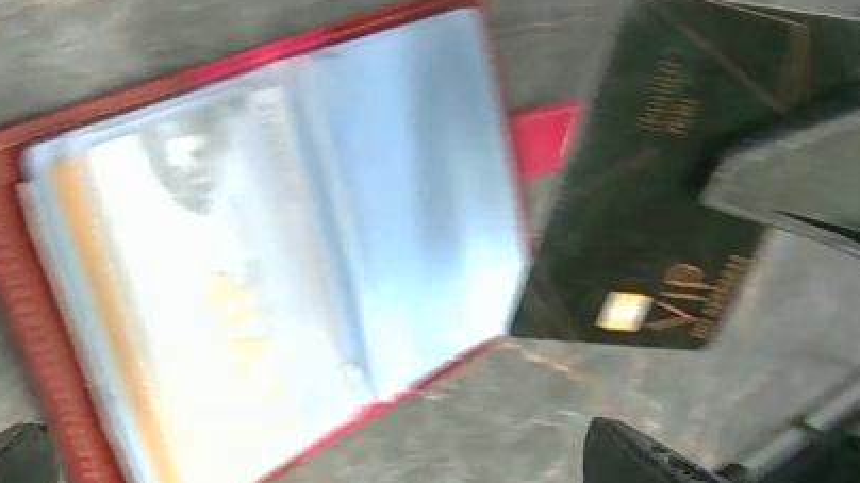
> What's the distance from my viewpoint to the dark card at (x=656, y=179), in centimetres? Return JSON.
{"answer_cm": 19.5}
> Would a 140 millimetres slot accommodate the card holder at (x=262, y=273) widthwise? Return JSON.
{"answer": true}
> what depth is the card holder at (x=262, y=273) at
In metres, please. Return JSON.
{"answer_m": 0.223}
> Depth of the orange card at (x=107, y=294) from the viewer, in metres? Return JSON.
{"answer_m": 0.197}
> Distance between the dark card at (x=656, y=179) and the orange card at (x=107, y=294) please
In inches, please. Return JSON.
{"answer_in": 4.7}
